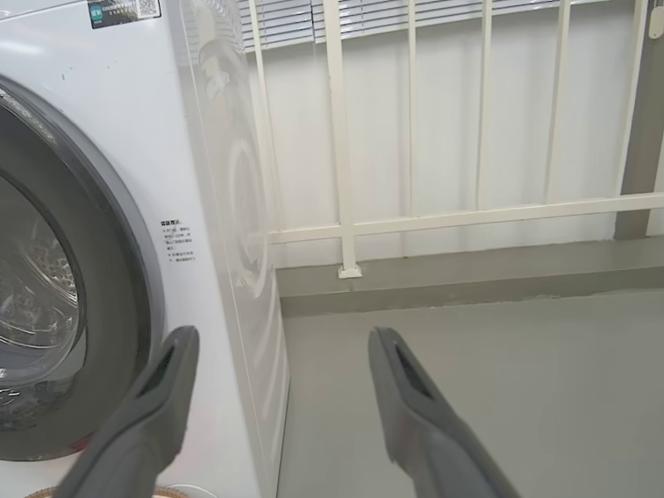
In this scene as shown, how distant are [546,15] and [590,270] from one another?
726 millimetres

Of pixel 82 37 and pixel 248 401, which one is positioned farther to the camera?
pixel 248 401

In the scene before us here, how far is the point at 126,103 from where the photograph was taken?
41.0 cm

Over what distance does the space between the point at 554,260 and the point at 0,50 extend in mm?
1474

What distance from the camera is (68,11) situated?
387 millimetres

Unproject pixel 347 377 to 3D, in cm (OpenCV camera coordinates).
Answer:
(3.7, 31.1, 103.0)

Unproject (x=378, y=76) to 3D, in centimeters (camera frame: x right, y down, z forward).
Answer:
(13.0, -50.9, 139.4)

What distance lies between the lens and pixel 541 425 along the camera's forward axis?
83.7cm

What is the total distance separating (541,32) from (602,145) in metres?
0.379

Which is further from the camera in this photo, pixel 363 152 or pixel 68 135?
pixel 363 152

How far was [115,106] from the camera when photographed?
1.346 feet

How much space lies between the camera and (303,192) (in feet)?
4.834

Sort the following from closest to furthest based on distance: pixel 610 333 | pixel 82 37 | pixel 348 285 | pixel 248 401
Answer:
pixel 82 37, pixel 248 401, pixel 610 333, pixel 348 285

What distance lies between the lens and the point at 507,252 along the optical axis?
1.564m

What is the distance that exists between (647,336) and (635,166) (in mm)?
585

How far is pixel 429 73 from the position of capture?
1394 mm

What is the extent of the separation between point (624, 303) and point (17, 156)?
1448 mm

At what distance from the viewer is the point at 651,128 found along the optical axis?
1.423 metres

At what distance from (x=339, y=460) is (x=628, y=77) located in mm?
1346

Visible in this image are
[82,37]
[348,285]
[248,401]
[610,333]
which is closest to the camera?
[82,37]

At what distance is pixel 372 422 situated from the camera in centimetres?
86.7

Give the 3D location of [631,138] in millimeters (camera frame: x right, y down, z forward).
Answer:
(875, -320, 1431)
